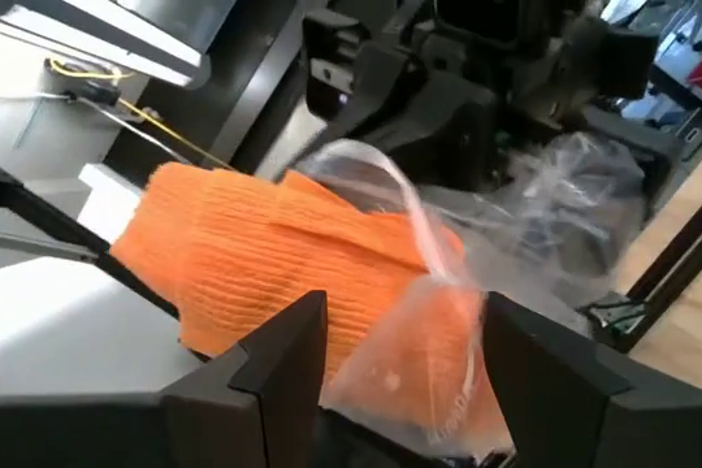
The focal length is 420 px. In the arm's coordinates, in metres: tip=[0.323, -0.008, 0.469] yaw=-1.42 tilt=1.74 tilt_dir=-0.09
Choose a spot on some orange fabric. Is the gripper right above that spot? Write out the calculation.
Orange fabric: at (235, 241)
Spot straight below the gripper: (421, 318)
Gap right in the picture ≈ -0.015 m
Gap up in the picture ≈ 0.013 m
Picture right, in the arm's axes = (cos(yaw), sin(yaw)) = (cos(-1.42), sin(-1.42)) = (0.150, -0.989)
Picture up, in the arm's axes = (-sin(yaw), cos(yaw)) = (0.989, 0.150)
Move = gap right × picture right + gap up × picture up = -0.015 × (0.150, -0.989) + 0.013 × (0.989, 0.150) = (0.011, 0.017) m
Target = tip + move = (0.323, -0.008) + (0.011, 0.017) = (0.334, 0.009) m
Length of the move = √(0.011² + 0.017²) = 0.02025 m
Lined up (within 0.02 m)? 0.02025 ≥ 0.02, so no
